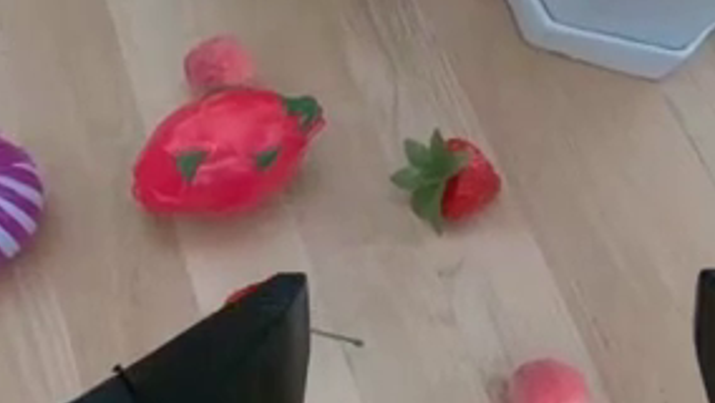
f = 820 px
Suppose a fan blew on the pink ball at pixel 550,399 from the side that faces away from the centre of the picture. Which way would it get pushed, right or left? left
Poking the pink ball so it moves toward the image's vertical centre line: left or right side? right
If this photo were turned upside down, which would then appear higher in it: the large red fruit at pixel 225,149 or the pink ball? the pink ball
